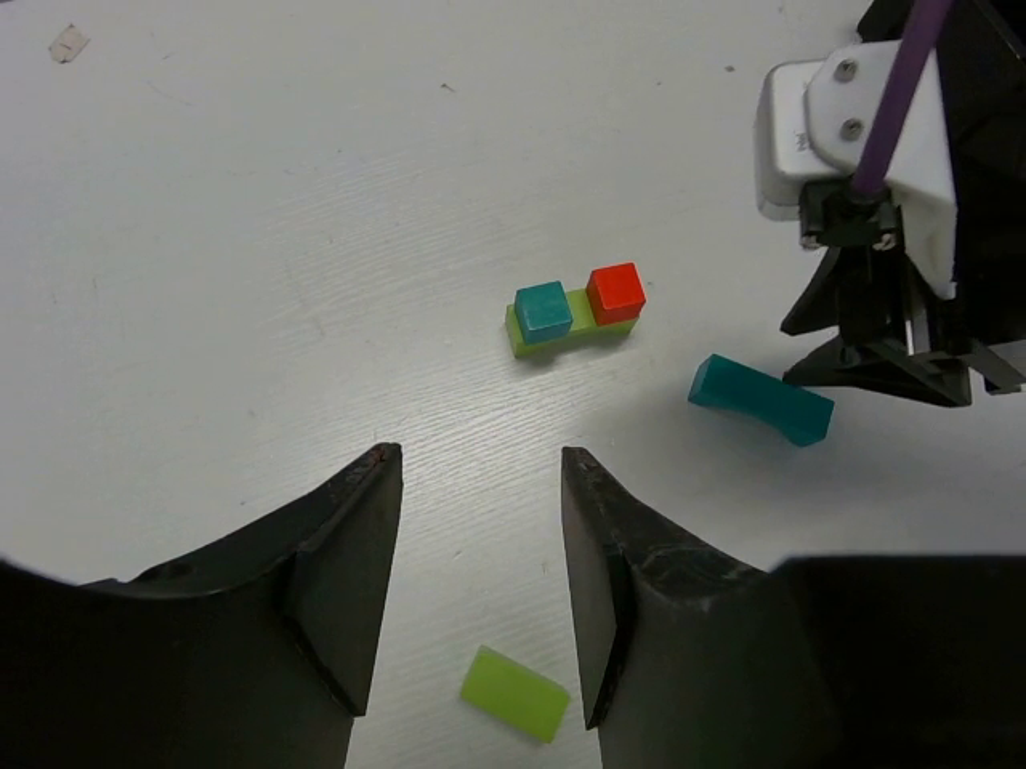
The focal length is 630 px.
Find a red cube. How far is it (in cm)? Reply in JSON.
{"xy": [616, 292], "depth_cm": 34.7}
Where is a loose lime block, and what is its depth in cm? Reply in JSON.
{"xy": [515, 692], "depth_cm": 31.4}
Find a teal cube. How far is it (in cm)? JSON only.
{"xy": [544, 310], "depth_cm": 34.1}
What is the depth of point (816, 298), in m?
0.29
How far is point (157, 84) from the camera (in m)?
0.43
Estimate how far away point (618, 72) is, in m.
0.45
